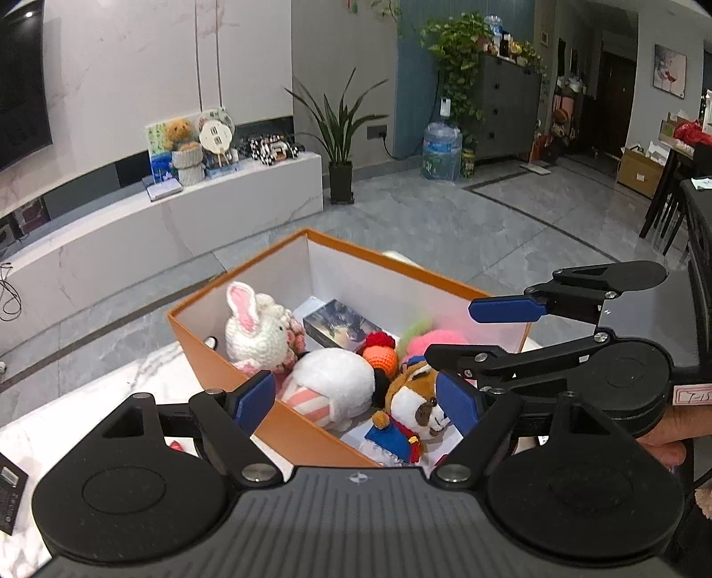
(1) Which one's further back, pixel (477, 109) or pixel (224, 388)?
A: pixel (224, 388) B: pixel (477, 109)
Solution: B
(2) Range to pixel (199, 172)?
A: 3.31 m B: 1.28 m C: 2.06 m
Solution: B
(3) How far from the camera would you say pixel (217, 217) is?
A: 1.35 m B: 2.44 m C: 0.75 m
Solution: A
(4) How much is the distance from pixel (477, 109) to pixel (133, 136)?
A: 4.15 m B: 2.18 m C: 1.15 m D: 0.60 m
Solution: B
